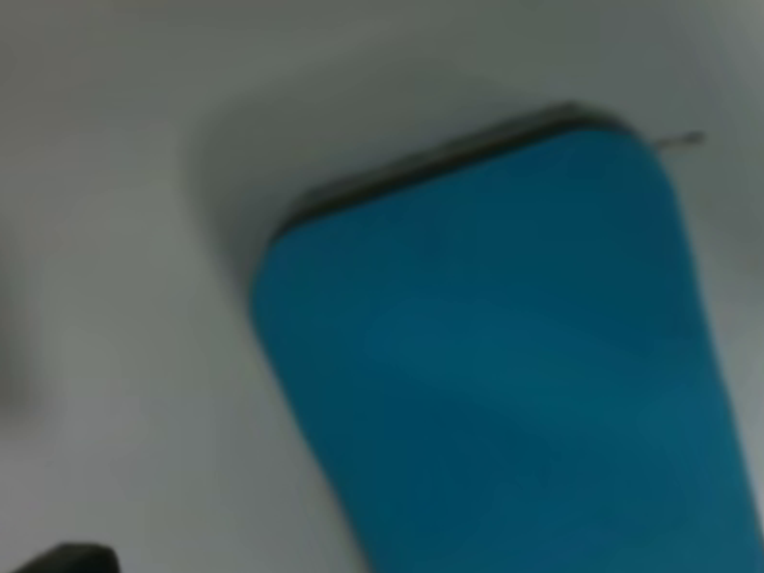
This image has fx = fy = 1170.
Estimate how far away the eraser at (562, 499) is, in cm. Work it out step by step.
True size ≈ 4.8 cm
Endpoints: (366, 555), (739, 449)
Size in the image = sqrt((739 - 366)^2 + (555 - 449)^2) = 388 px
Depth = focal length * true size / size in the image = 1170 * 4.8 / 388 = 14.5 cm
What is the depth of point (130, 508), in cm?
15.0
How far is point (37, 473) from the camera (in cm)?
14.7
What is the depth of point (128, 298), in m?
0.14
